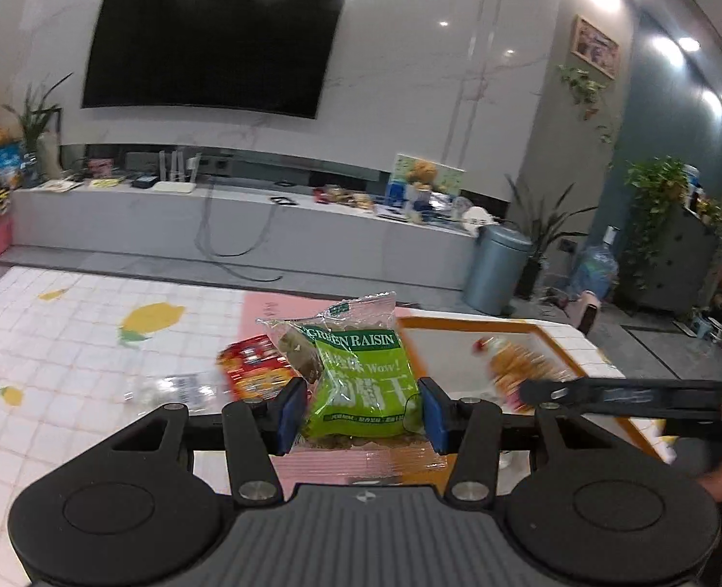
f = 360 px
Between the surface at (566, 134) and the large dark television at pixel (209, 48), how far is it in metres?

2.01

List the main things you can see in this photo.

In view are a green and clear snack bag held in a gripper, other packets, an open box, a grey bin, potted plants, a large water bottle and a dark wall-mounted screen.

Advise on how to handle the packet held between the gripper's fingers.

Hold the soft plastic bag with gentle, even pressure so that it neither bursts nor slips, and keep it steady while moving it.

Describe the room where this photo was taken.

It is an indoor room with pale marble-look walls, a long low ledge, a grey tiled floor and ceiling lights.

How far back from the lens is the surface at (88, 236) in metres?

1.34

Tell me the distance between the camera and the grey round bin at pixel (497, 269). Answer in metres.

1.61

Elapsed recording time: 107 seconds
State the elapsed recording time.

The elapsed recording time is 107 seconds.

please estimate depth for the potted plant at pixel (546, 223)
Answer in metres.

1.96

